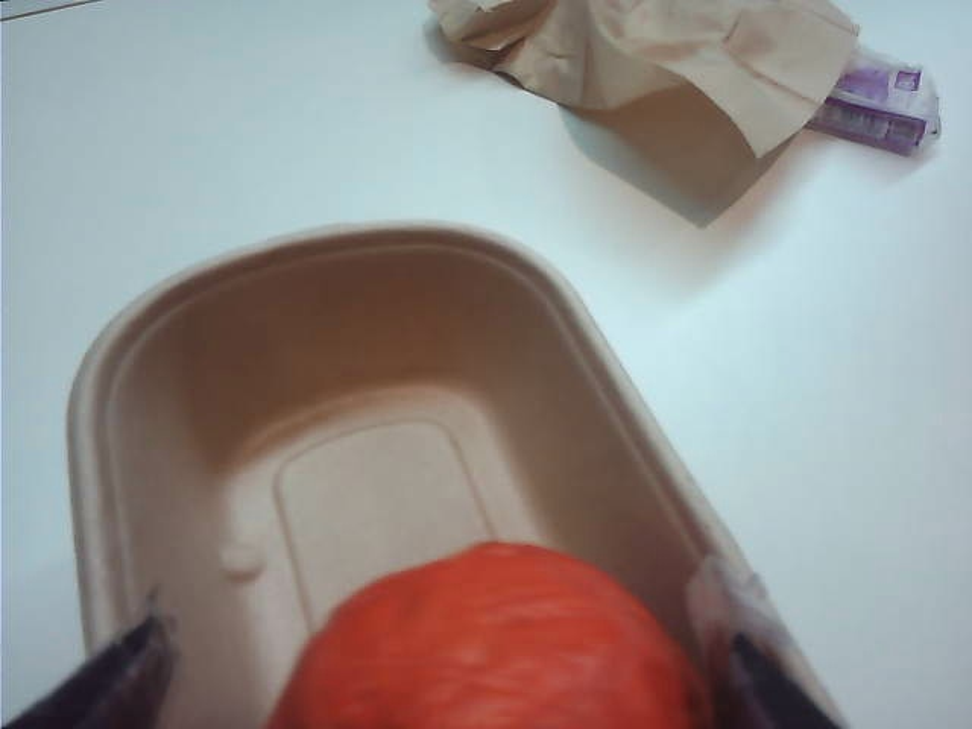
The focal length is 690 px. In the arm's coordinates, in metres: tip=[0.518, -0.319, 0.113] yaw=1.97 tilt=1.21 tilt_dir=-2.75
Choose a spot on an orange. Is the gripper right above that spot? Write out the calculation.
Orange: pixel (495, 638)
Going straight down, the gripper lands at: (431, 642)
Error right in the picture ≈ 0.009 m
Error up in the picture ≈ 0.000 m
Picture right, in the arm's axes = (cos(yaw), sin(yaw)) = (cos(1.97), sin(1.97)) = (-0.389, 0.921)
Picture up, in the arm's axes = (-sin(yaw), cos(yaw)) = (-0.921, -0.389)
Move = error right * picture right + error up * picture up = 0.009 * (-0.389, 0.921) + 0.000 * (-0.921, -0.389) = (-0.004, 0.008) m
Target = tip + move = (0.518, -0.319) + (-0.004, 0.008) = (0.514, -0.311) m
Length of the move = sqrt((-0.004)^2 + 0.008^2) = 0.009 m
Lined up (within 0.02 m)? 0.009 < 0.02, so yes
